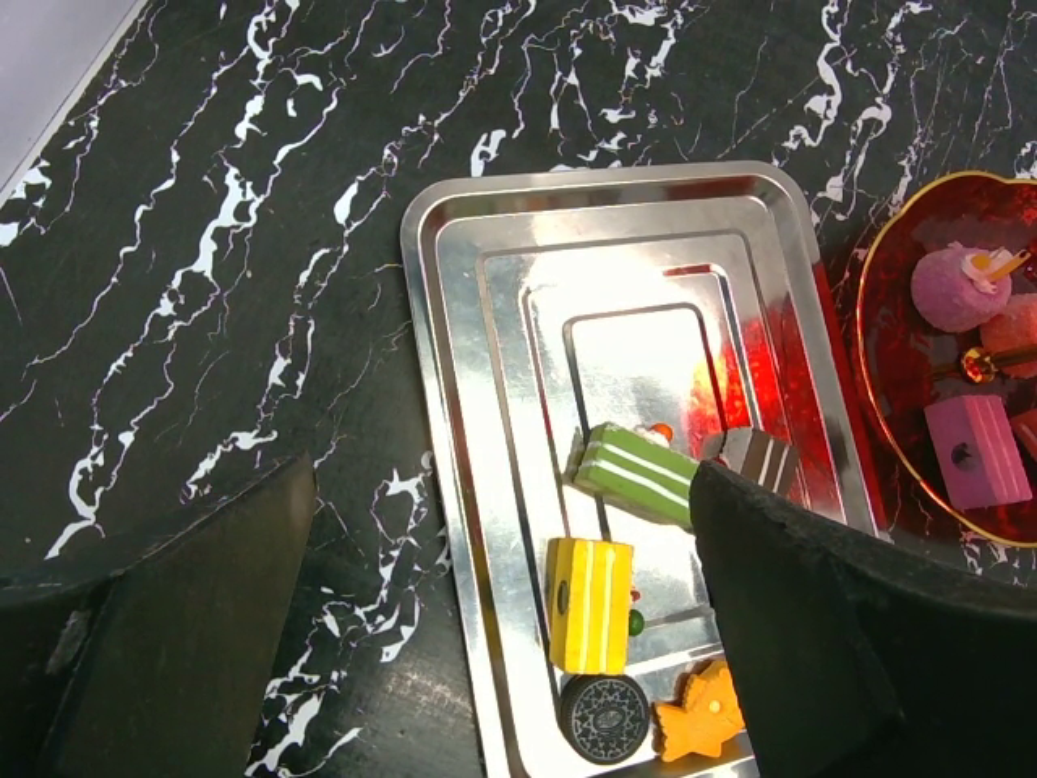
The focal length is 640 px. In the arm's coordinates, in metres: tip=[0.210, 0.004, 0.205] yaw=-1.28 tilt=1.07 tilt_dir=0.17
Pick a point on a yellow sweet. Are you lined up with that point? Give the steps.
Yellow sweet: at (588, 571)
Spot straight below the gripper: (428, 496)
Offset right in the image ≈ 0.079 m
Offset up in the image ≈ -0.037 m
Image right, in the arm's axes = (cos(yaw), sin(yaw)) = (cos(-1.28), sin(-1.28)) = (0.287, -0.958)
Image up, in the arm's axes = (-sin(yaw), cos(yaw)) = (0.958, 0.287)
Move = offset right * image right + offset up * image up = 0.079 * (0.287, -0.958) + (-0.037) * (0.958, 0.287) = (-0.013, -0.086) m
New position = tip + move = (0.210, 0.004) + (-0.013, -0.086) = (0.197, -0.082) m
Length of the move = sqrt((-0.013)^2 + (-0.086)^2) = 0.087 m
Lined up (within 0.02 m)? 0.087 >= 0.02, so no
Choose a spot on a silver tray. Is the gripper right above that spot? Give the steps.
Silver tray: at (585, 299)
Spot straight below the gripper: (428, 496)
Offset right in the image ≈ 0.089 m
Offset up in the image ≈ 0.114 m
Image right, in the arm's axes = (cos(yaw), sin(yaw)) = (cos(-1.28), sin(-1.28)) = (0.287, -0.958)
Image up, in the arm's axes = (-sin(yaw), cos(yaw)) = (0.958, 0.287)
Move = offset right * image right + offset up * image up = 0.089 * (0.287, -0.958) + 0.114 * (0.958, 0.287) = (0.135, -0.053) m
New position = tip + move = (0.210, 0.004) + (0.135, -0.053) = (0.345, -0.049) m
Length of the move = sqrt(0.135^2 + (-0.053)^2) = 0.145 m
Lined up (within 0.02 m)? 0.145 >= 0.02, so no
